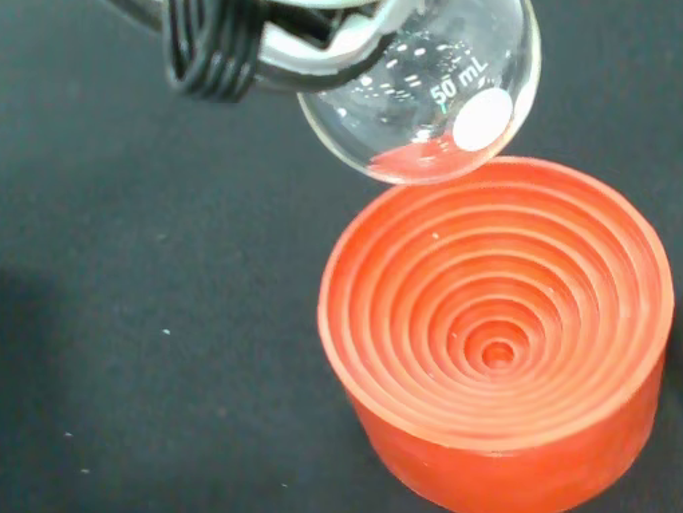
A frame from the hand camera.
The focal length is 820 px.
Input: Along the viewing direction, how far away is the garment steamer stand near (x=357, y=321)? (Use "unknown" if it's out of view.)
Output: unknown
Input: Need depth of the red ribbed stand near (x=504, y=332) from the camera. (Use "unknown" if it's out of view.)
Output: 262 millimeters.
